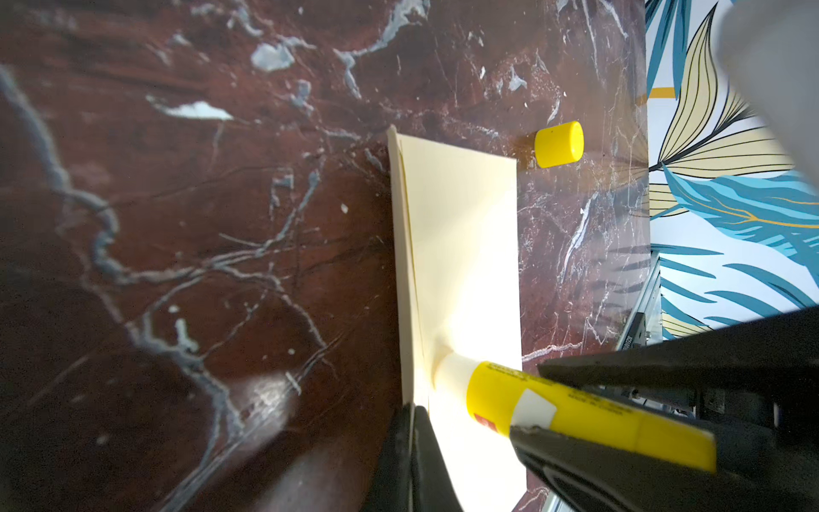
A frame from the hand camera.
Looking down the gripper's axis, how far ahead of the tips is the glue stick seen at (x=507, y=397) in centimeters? 1.1 centimetres.
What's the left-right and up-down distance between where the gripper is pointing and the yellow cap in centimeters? Right by 10.3 centimetres, then up by 6.5 centimetres.
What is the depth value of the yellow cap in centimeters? 19.5 centimetres.
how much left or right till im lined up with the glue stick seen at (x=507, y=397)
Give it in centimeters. Right by 3.7 centimetres.
